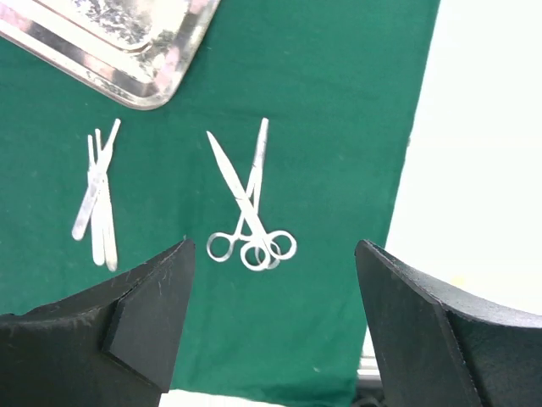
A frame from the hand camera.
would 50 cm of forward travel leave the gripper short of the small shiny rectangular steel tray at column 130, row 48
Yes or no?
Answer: No
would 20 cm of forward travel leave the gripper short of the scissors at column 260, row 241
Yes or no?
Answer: No
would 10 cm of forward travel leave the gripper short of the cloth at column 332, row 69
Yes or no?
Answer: Yes
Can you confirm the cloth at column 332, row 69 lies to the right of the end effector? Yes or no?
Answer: Yes
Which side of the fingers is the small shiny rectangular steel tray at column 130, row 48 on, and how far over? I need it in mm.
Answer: 122 mm left
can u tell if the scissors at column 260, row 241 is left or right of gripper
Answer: Left
